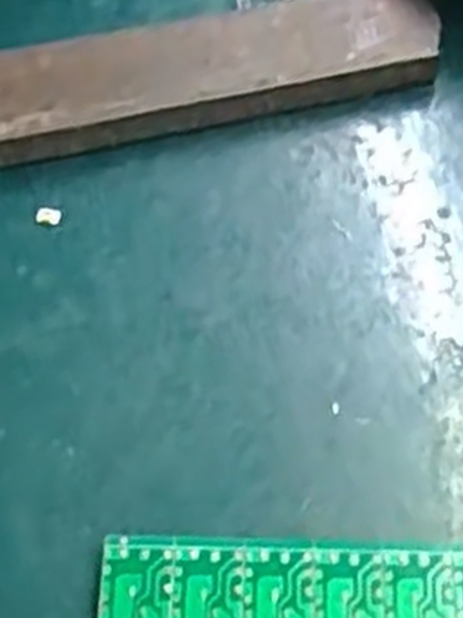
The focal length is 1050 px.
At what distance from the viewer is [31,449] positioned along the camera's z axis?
31.4 cm

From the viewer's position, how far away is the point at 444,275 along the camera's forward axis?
0.334 metres

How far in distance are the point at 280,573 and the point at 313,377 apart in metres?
0.065

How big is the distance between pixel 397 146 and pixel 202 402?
0.366 ft

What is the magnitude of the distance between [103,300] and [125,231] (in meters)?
0.025

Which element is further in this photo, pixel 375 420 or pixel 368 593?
pixel 375 420

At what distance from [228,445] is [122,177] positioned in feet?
0.335

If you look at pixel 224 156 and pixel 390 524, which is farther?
pixel 224 156

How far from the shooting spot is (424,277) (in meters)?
0.334

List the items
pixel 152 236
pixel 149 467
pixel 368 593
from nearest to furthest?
1. pixel 368 593
2. pixel 149 467
3. pixel 152 236

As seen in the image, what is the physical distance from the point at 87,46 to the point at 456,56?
0.127 metres

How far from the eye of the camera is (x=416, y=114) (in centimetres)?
35.9

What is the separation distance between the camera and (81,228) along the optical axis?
346 mm

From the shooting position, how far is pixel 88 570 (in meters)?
0.297

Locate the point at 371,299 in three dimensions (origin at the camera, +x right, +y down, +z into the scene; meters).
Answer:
(0.044, -0.003, 0.331)

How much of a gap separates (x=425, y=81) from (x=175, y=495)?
16.7 cm

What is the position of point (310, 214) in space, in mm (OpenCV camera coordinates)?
(26, -31, 346)

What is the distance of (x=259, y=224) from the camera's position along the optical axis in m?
0.345

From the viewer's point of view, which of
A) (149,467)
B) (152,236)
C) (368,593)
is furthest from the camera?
(152,236)

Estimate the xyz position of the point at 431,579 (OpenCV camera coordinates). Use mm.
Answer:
(54, 73, 279)

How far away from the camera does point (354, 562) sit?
0.923 ft

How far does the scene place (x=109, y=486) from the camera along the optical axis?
1.009 ft
